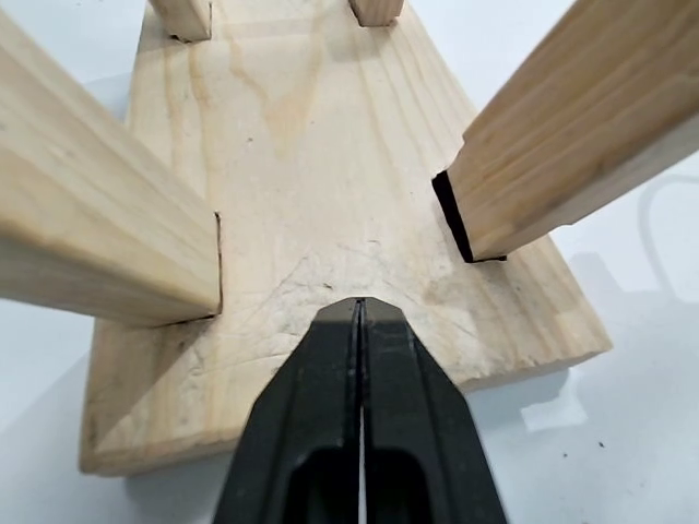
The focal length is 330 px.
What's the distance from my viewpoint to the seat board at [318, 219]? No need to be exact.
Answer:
117 mm
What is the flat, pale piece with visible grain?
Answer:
It is a wooden board.
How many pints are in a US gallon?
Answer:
There are eight pints in a US gallon.
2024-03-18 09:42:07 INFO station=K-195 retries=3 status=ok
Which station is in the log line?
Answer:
Station K-195
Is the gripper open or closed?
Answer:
The gripper is closed, or very nearly so.
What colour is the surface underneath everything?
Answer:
It is a white surface.
